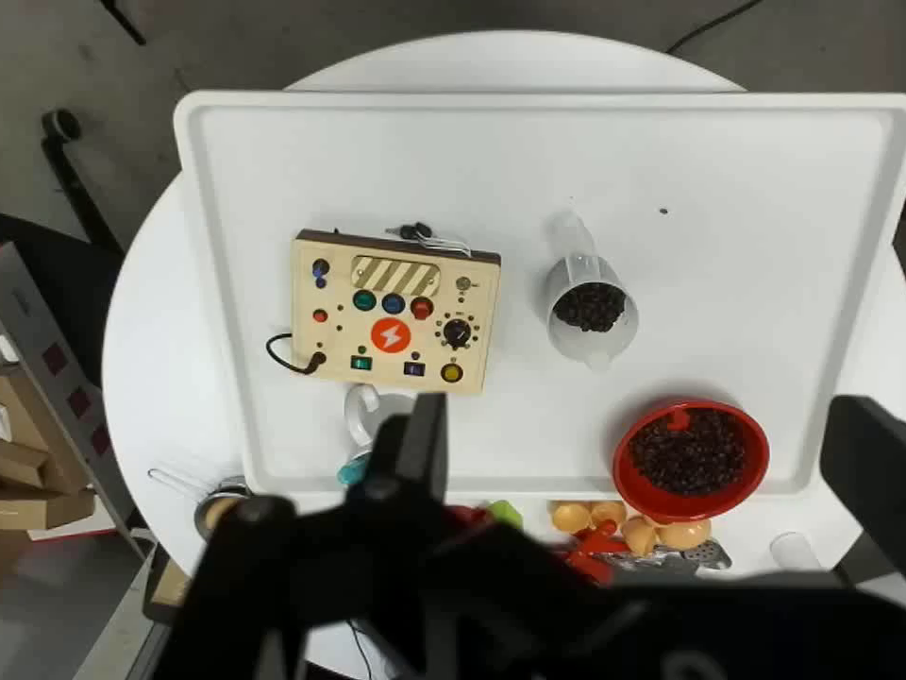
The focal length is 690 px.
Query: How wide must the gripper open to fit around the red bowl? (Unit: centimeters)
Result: Roughly 16.9 cm.
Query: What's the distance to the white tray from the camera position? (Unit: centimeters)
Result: Around 64.0 cm.
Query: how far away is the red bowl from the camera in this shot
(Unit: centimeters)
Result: Depth: 79.6 cm.
